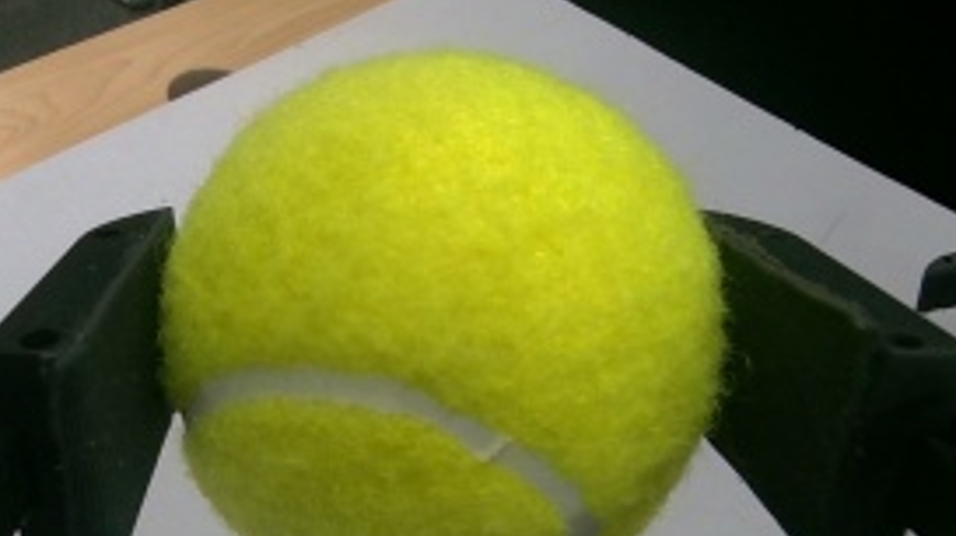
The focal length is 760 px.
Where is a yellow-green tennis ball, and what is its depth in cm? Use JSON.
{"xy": [446, 285], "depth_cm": 6.0}
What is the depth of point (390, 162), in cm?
6.3
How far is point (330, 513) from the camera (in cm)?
6.8
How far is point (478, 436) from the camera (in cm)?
6.1
